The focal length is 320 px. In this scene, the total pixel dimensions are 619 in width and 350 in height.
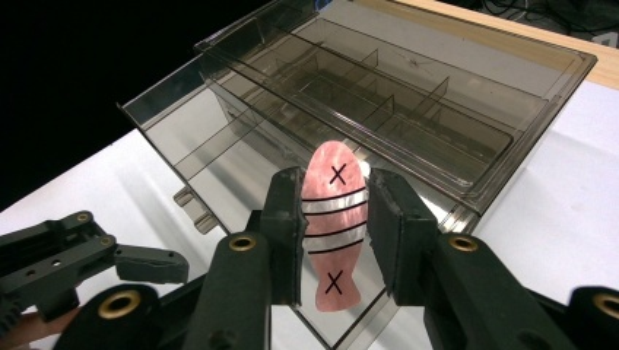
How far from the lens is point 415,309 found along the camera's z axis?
0.206 meters

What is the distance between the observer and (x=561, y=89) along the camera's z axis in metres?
0.163

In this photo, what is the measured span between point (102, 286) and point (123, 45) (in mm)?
421

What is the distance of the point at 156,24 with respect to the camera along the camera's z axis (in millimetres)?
536

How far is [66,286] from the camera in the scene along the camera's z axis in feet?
0.520

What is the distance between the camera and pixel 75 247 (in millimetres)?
165

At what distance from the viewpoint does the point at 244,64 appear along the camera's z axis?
22.4 centimetres

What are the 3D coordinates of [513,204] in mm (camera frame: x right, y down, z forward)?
(153, 23, 237)

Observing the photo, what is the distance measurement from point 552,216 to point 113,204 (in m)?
0.368

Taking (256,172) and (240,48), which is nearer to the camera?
(240,48)

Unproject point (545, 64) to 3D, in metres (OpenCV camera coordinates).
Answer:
(0.147, -0.068, 0.195)

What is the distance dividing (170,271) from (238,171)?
0.434 feet

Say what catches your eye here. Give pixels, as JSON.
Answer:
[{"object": "clear box", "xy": [526, 94]}, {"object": "pink fish", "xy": [333, 234]}]

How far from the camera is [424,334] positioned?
196 millimetres

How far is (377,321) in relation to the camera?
0.121 m

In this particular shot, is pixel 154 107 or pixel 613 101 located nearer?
pixel 154 107

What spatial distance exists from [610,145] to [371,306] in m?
0.264

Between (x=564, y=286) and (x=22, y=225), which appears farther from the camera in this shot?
(x=22, y=225)
